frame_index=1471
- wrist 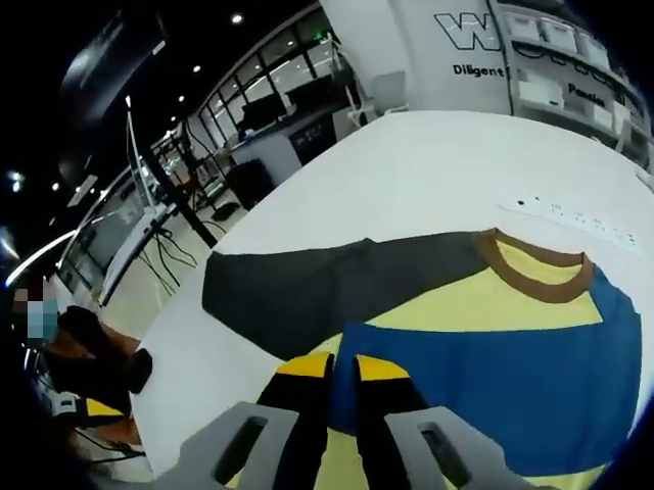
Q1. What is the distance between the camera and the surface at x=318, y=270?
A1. 23.7 cm

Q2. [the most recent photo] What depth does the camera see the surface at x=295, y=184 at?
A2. 45.4 cm

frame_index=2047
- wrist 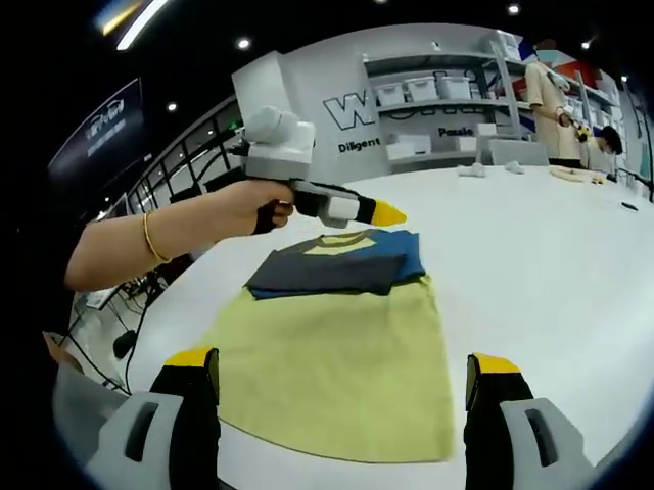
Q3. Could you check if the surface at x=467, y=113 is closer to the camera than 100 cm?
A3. No

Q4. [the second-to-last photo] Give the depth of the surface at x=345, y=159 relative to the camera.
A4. 46.8 cm

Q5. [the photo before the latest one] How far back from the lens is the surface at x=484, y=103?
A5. 137.9 cm

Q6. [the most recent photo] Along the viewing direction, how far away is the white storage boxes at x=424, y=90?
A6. 147.3 cm

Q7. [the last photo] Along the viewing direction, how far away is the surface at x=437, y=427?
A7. 12.4 cm

